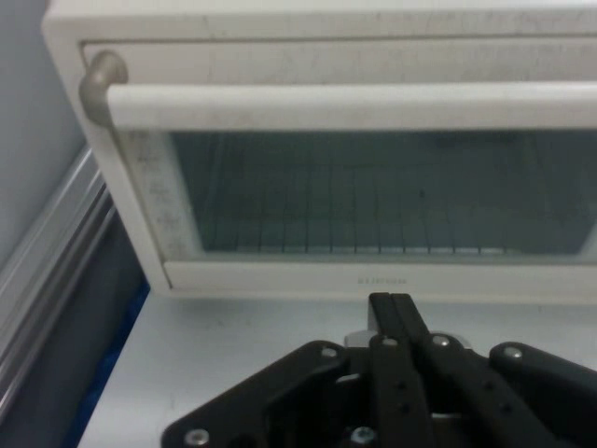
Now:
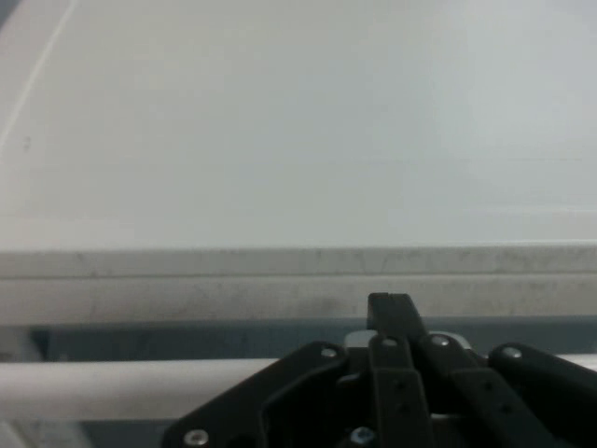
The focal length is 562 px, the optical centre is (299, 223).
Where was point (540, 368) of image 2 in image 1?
on the gripper
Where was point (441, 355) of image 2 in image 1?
on the gripper
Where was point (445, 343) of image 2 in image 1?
on the gripper
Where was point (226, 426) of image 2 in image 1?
on the gripper
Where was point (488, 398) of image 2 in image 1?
on the gripper
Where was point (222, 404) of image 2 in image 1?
on the gripper
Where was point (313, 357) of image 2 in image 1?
on the gripper
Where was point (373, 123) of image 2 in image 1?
out of view
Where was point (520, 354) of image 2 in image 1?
on the gripper
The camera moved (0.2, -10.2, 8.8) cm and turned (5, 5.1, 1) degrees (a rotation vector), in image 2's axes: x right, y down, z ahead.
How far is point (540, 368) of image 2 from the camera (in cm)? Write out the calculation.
Match in image 1: it moves with the camera, so can't triangulate
Estimated depth: about 12.8 cm
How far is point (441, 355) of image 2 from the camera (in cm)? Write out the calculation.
Match in image 1: it moves with the camera, so can't triangulate
Estimated depth: about 13.1 cm
